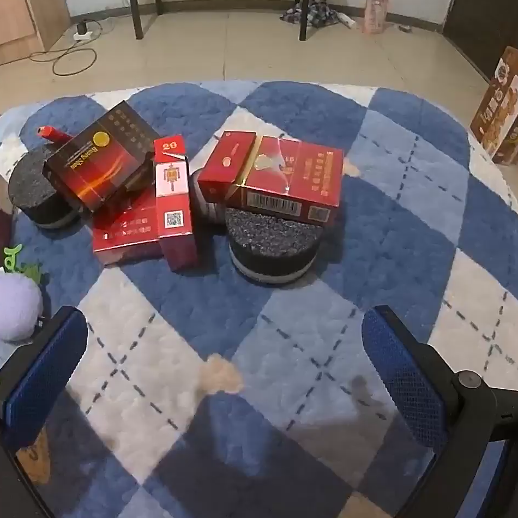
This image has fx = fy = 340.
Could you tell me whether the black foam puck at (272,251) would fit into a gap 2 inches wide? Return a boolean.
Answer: false
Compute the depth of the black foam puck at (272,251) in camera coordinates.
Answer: 8.6 inches
